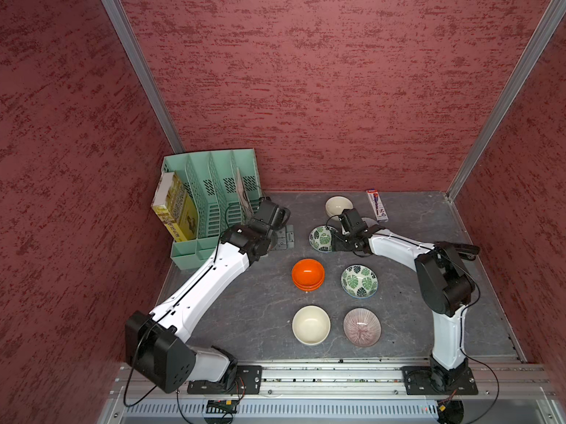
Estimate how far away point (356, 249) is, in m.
0.766
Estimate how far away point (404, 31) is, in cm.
76.6
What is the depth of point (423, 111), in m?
0.961
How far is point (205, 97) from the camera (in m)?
0.923
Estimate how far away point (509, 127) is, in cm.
91.6
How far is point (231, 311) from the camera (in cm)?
88.2
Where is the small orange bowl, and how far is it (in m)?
(307, 274), 0.924 m
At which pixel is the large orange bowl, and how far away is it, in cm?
(305, 280), 90.8 cm
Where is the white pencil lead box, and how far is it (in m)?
(376, 200), 1.189 m
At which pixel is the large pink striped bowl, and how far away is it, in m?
(362, 326), 0.839 m
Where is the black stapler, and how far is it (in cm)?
(464, 250), 99.8 cm
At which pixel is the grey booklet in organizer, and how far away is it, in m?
(245, 202), 1.052 m
